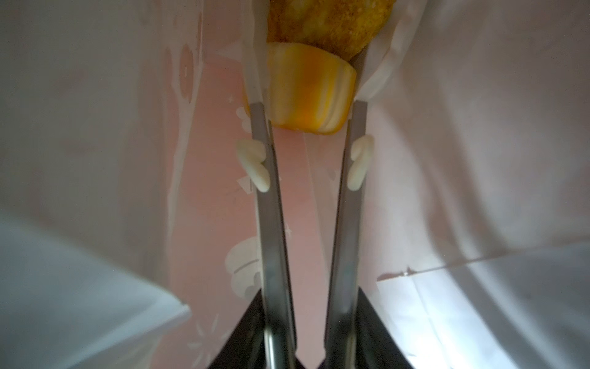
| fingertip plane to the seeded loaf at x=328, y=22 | 91 millimeters |
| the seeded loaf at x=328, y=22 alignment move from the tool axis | Right by 14 millimeters, up by 110 millimeters |
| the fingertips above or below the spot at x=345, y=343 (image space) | Above |
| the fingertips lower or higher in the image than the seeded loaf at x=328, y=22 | Lower |
